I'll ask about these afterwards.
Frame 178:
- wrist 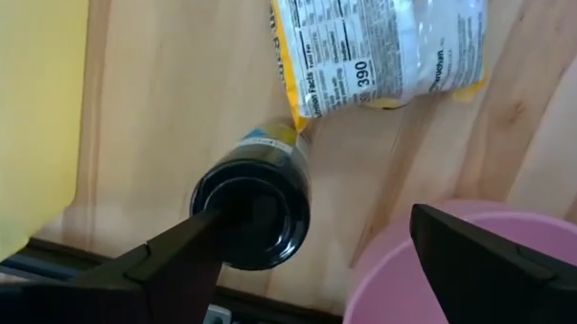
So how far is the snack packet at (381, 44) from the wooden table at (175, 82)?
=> 13.1 cm
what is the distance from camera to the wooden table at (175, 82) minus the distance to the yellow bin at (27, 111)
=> 3.8 cm
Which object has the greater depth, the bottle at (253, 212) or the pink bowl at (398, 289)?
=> the pink bowl
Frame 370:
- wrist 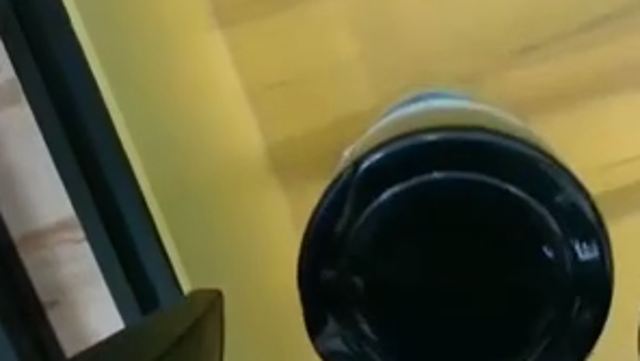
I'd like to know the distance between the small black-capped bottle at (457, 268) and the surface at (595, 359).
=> 13.0 cm
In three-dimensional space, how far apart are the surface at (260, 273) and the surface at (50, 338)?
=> 7.6 cm
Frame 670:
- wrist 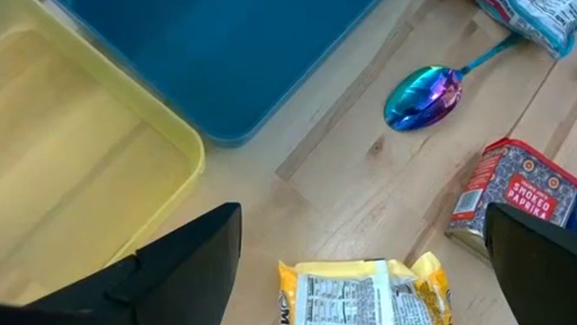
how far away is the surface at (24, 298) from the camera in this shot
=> 26.5 cm
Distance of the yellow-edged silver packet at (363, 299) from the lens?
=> 25.4 cm
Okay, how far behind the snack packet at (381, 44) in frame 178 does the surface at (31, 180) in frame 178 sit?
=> 3.5 cm
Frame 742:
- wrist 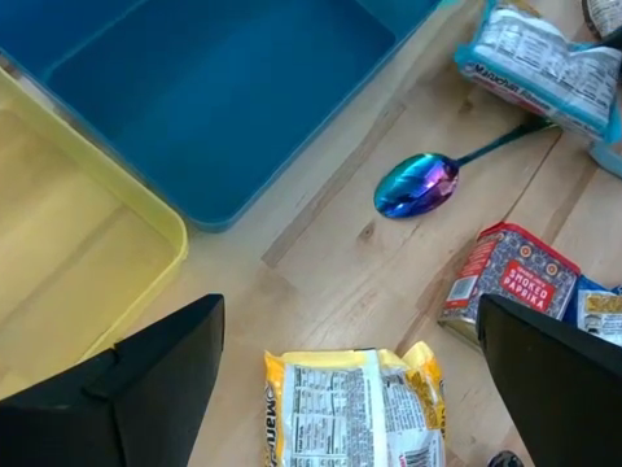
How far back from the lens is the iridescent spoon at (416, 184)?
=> 31.2 cm
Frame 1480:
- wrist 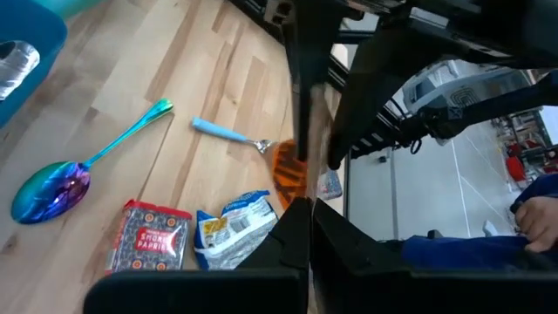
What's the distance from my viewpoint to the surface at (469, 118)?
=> 67.0 cm
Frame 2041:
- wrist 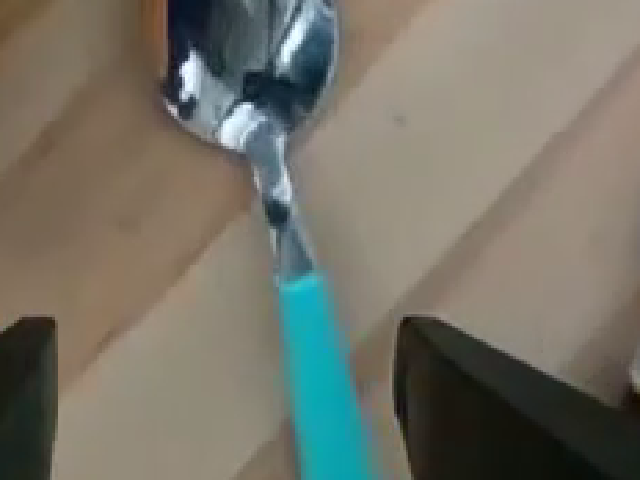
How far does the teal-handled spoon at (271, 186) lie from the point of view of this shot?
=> 18.7 cm
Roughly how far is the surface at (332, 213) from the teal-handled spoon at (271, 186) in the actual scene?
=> 1.8 cm
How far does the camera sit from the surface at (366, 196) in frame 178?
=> 21.5 cm
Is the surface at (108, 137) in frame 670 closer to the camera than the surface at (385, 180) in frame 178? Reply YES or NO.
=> NO
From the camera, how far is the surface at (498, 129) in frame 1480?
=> 517.3 cm
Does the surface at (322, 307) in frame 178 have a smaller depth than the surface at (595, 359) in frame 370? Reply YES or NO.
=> NO
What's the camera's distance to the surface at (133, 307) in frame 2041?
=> 18.9 cm
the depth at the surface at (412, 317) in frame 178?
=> 20.7 cm
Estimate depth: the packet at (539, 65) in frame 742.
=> 31.9 cm
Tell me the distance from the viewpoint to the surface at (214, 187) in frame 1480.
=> 38.9 cm
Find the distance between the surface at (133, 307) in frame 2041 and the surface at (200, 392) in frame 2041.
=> 2.6 cm
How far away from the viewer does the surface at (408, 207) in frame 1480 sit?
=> 255.7 cm
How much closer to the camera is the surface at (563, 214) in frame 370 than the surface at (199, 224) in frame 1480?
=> 24.2 cm
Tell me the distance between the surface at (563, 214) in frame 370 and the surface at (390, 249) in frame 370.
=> 2.3 cm
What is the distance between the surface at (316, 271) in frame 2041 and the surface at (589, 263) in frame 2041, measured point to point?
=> 7.0 cm
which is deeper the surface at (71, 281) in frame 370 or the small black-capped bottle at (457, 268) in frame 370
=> the surface at (71, 281) in frame 370
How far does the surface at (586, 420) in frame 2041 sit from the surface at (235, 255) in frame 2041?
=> 11.8 cm
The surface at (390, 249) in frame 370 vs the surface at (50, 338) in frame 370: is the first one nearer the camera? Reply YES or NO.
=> YES
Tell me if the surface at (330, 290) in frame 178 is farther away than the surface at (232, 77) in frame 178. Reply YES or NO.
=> YES
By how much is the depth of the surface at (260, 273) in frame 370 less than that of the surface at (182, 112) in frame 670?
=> 8.9 cm
